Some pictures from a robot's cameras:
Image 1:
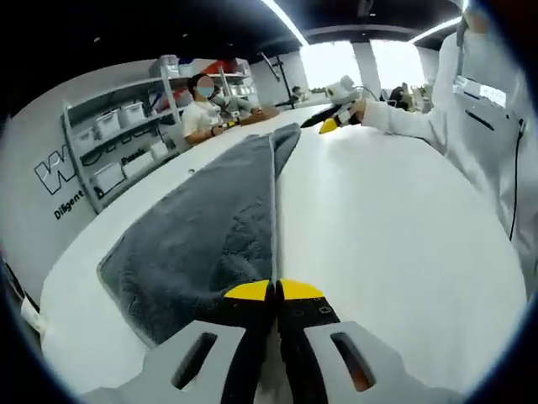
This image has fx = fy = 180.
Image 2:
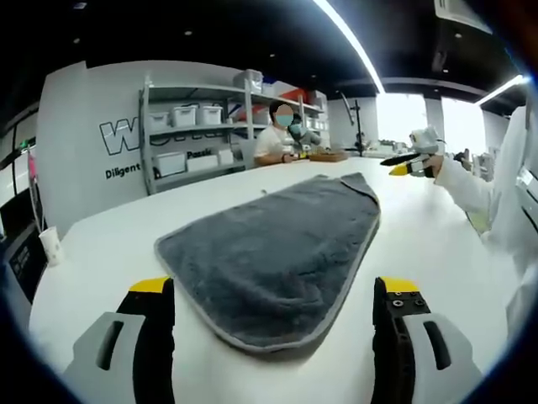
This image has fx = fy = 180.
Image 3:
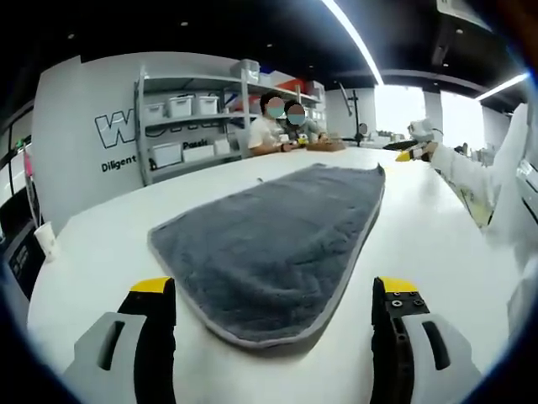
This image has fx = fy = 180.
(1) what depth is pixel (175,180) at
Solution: 76.3 cm
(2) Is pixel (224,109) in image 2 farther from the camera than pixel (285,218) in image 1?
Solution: yes
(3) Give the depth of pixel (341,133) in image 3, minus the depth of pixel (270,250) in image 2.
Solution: 553.3 cm
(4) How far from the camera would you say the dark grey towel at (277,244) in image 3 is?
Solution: 23.0 cm
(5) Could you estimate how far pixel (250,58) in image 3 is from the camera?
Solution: 278.9 cm
